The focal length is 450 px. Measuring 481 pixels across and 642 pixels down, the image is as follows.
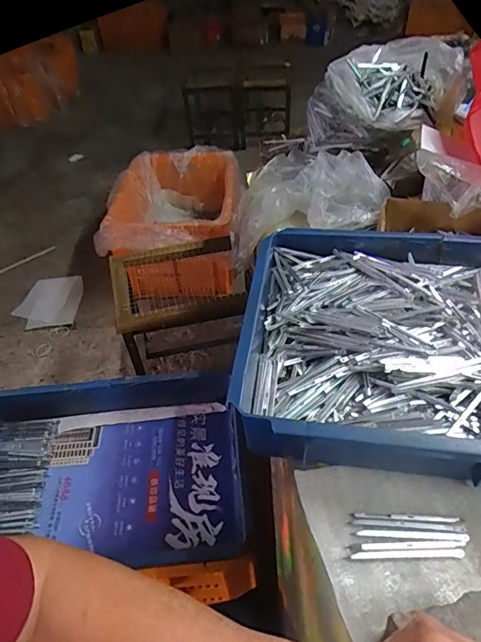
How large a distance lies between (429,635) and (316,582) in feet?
0.470

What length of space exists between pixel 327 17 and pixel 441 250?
2275 mm

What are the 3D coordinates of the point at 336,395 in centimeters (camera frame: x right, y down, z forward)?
(9.6, 7.3, 44.7)

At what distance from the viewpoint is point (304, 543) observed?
37.8 centimetres

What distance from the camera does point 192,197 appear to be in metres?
1.413

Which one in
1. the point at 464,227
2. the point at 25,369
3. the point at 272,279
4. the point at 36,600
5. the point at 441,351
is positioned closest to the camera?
the point at 36,600

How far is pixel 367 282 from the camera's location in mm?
505

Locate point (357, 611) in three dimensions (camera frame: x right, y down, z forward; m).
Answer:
(0.086, 0.214, 0.332)

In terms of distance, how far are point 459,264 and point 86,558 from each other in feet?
1.563

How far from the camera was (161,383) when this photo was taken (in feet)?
2.396

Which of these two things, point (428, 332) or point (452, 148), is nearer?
point (428, 332)

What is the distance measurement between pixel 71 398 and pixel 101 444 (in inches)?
3.46

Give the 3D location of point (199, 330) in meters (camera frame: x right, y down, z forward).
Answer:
(-0.112, 0.025, 1.217)

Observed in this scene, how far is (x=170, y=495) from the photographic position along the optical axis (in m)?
0.669

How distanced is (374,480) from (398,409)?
0.069m

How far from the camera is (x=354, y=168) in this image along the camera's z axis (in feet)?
2.153

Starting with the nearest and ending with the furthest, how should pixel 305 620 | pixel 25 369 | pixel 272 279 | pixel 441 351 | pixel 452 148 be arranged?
pixel 305 620 < pixel 441 351 < pixel 272 279 < pixel 452 148 < pixel 25 369

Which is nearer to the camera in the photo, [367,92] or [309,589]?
[309,589]

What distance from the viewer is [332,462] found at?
1.305ft

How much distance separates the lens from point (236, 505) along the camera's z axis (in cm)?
64.8

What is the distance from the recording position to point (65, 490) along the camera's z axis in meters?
0.679

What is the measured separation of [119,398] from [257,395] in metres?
0.373

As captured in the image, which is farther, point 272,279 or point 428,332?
point 272,279
